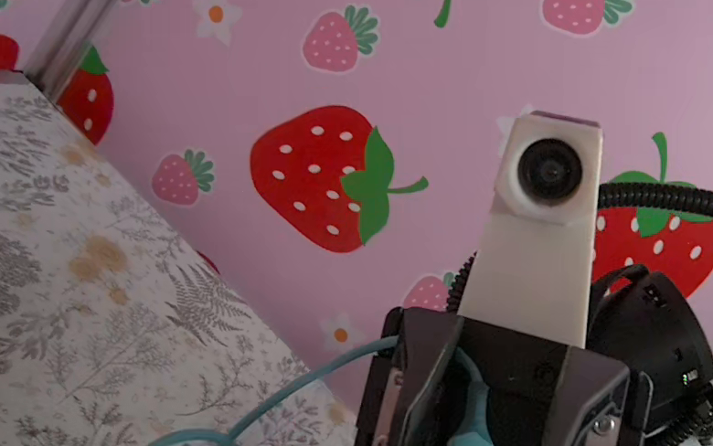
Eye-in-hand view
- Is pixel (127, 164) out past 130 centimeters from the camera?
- no
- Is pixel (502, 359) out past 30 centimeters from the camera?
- no
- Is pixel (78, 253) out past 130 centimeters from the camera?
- no
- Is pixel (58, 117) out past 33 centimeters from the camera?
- yes
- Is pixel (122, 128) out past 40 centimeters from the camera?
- yes
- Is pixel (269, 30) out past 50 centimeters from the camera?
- yes
